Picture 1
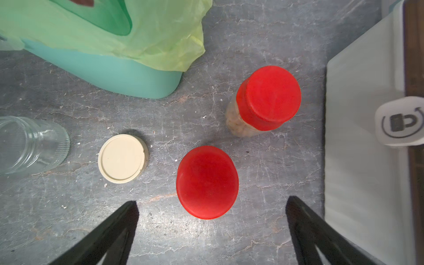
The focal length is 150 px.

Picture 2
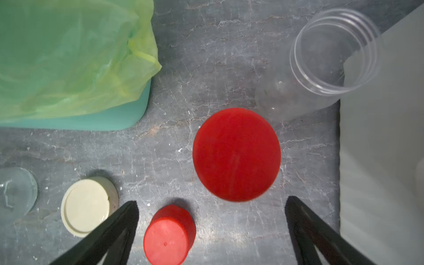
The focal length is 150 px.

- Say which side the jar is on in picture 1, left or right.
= left
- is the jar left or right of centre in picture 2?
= right
